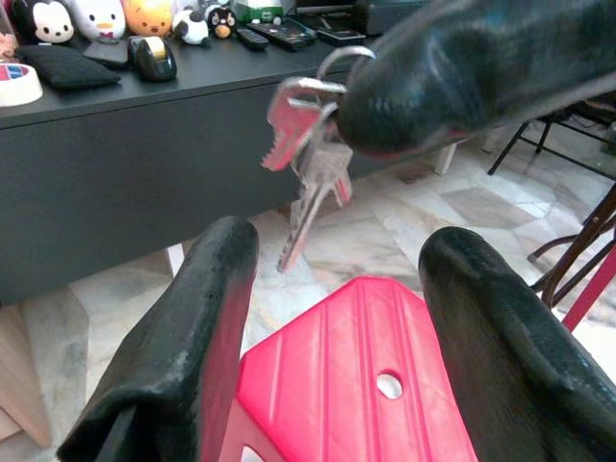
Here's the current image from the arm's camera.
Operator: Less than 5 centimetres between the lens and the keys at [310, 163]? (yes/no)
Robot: no
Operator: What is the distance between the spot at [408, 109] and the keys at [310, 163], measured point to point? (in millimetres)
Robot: 35 millimetres
